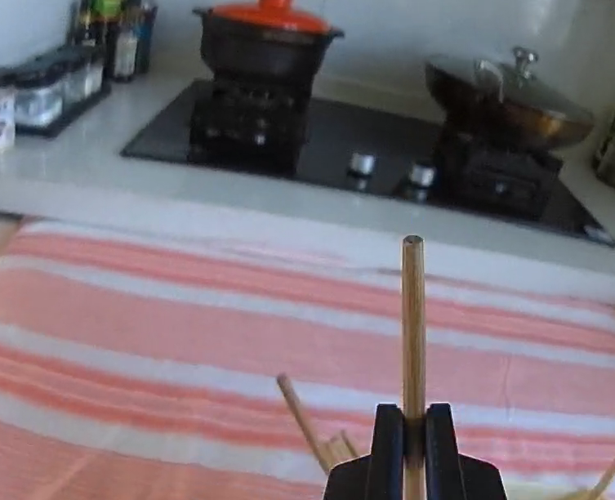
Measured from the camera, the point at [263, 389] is 42 centimeters away.
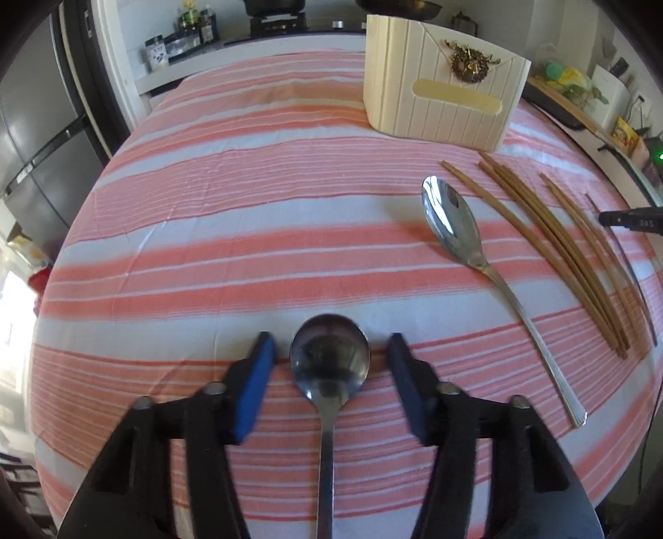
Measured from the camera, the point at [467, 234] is 14 centimeters away.
